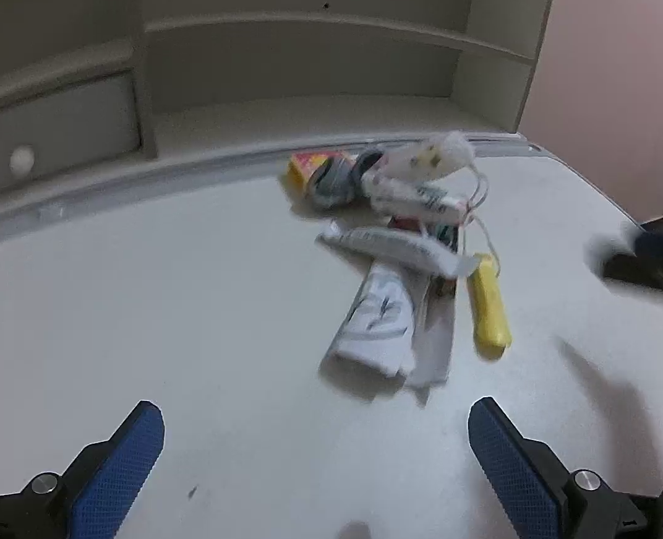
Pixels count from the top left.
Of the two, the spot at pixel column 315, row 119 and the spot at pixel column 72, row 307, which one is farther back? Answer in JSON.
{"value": "spot at pixel column 315, row 119"}
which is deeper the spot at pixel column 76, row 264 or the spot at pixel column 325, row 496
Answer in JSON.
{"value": "spot at pixel column 76, row 264"}
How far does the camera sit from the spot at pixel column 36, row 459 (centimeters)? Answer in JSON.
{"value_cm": 13.4}
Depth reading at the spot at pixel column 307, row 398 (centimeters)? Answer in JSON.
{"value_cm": 18.3}
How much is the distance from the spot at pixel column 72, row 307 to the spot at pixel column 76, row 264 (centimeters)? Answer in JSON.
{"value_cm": 3.9}
